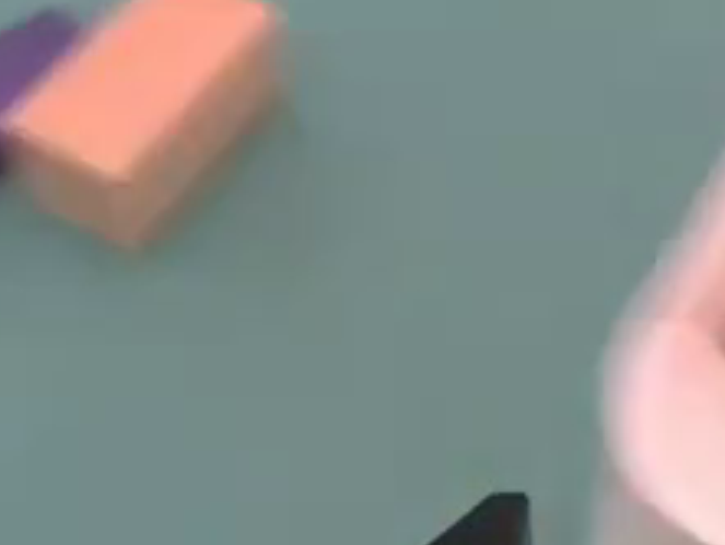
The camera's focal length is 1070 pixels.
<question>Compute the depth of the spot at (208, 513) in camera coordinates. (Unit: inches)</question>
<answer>Roughly 9.1 inches</answer>
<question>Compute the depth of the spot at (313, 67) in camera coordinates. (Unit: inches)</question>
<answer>Roughly 11.6 inches</answer>
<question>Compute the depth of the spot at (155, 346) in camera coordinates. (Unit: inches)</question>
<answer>Roughly 9.9 inches</answer>
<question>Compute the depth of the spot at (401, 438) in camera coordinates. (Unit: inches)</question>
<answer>Roughly 9.4 inches</answer>
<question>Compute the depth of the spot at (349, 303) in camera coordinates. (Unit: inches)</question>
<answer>Roughly 10.1 inches</answer>
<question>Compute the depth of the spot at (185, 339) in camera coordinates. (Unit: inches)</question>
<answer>Roughly 10.0 inches</answer>
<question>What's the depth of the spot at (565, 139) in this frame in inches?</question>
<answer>Roughly 11.1 inches</answer>
